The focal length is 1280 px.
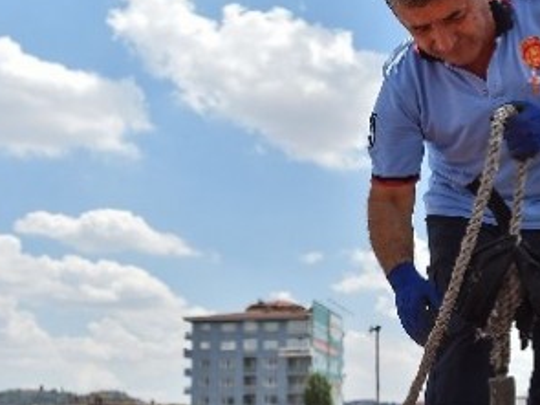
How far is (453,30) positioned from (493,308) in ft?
2.13

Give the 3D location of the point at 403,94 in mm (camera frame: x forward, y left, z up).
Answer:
(3189, -333, 270)

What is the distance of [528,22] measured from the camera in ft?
10.2

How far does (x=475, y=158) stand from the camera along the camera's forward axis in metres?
3.18

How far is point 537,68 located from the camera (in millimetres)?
3065

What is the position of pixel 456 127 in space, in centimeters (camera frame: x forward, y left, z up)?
(313, -46, 18)

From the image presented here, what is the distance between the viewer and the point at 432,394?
10.4ft

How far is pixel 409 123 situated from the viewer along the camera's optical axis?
3.22 meters

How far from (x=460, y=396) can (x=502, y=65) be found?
32.2 inches

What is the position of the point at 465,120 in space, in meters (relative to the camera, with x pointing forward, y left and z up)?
(3.10, -0.48, 0.20)

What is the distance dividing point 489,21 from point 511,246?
597mm

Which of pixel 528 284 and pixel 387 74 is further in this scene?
pixel 387 74

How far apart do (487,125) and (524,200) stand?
24cm

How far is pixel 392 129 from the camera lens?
3214mm

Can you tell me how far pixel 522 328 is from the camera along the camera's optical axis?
9.85ft

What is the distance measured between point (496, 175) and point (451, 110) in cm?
19

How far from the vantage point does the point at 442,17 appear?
9.54ft

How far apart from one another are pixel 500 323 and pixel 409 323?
0.24m

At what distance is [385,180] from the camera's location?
324 centimetres
